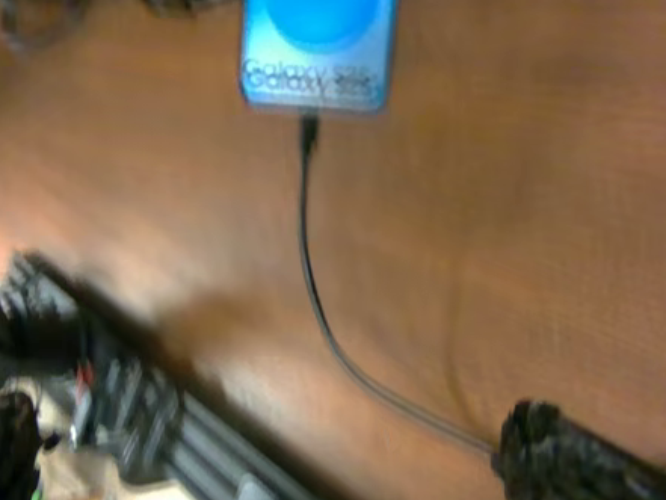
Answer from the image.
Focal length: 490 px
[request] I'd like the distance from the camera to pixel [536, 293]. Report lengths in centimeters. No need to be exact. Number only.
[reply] 26
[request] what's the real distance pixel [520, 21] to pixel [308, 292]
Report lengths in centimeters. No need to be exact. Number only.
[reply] 21
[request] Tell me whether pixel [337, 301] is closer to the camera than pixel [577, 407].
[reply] No.
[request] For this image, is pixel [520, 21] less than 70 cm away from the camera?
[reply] Yes.
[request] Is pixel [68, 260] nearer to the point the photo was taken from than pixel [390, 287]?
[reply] No.
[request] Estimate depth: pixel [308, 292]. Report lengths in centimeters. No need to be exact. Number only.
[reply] 33
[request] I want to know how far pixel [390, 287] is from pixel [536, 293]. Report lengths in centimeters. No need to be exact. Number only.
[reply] 8
